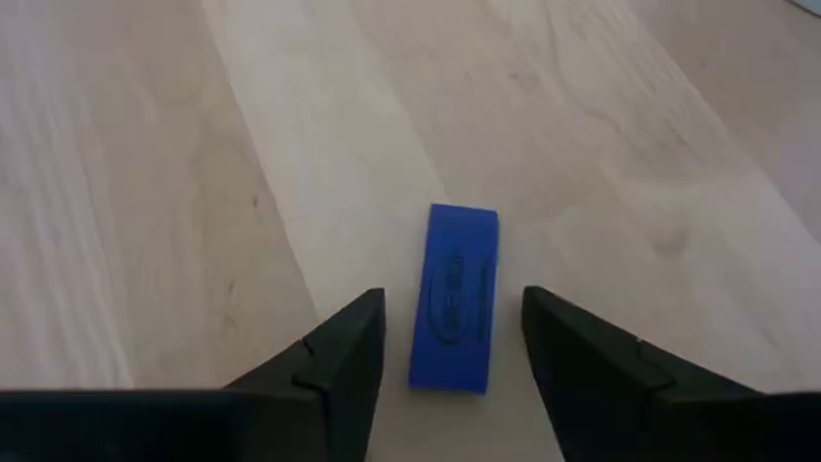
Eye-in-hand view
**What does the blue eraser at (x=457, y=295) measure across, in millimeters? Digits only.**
19

